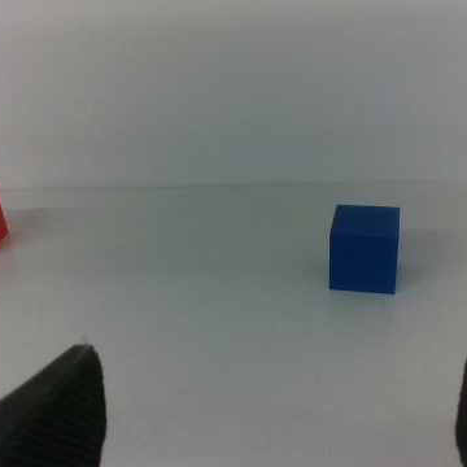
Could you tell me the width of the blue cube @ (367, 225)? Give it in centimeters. about 4.9 centimeters
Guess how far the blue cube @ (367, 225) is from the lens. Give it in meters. about 0.441 meters
